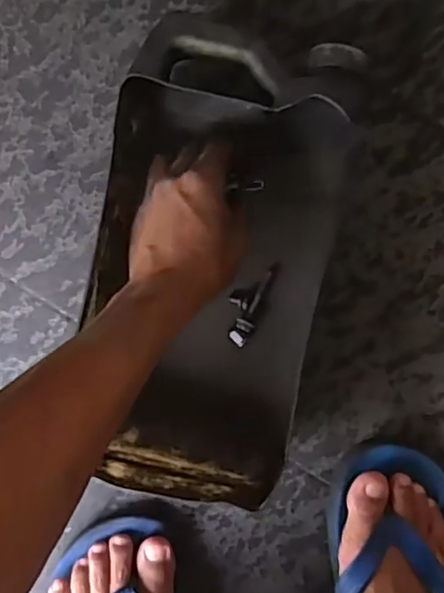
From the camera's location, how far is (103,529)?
48.2cm

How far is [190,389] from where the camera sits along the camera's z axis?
0.49 meters

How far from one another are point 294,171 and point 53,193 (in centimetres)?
19.9

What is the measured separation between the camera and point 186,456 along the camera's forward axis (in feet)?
1.59

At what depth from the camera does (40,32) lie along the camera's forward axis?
49.6 cm

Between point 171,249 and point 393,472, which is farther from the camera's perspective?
point 393,472

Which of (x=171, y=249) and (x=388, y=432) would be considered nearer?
(x=171, y=249)

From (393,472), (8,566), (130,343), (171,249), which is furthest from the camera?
(393,472)

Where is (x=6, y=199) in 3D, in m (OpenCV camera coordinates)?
(-0.180, -0.080, 0.494)

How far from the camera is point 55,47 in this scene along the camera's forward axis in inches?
19.48

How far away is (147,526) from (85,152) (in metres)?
0.31

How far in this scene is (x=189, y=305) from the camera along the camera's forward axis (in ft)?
1.28

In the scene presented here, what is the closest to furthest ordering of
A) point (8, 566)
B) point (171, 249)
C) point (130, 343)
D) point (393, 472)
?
point (8, 566) → point (130, 343) → point (171, 249) → point (393, 472)

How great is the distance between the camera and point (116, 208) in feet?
1.59

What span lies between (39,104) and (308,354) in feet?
1.00

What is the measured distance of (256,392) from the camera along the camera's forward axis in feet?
1.61

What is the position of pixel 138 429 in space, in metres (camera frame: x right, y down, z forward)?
(-0.069, 0.109, 0.484)

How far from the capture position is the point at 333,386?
19.89 inches

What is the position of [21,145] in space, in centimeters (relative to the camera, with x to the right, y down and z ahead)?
(-16.6, -12.5, 49.4)

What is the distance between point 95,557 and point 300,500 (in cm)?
17.5

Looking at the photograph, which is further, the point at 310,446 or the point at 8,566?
the point at 310,446

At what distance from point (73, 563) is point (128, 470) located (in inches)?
4.75

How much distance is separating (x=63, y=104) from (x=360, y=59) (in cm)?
23.7
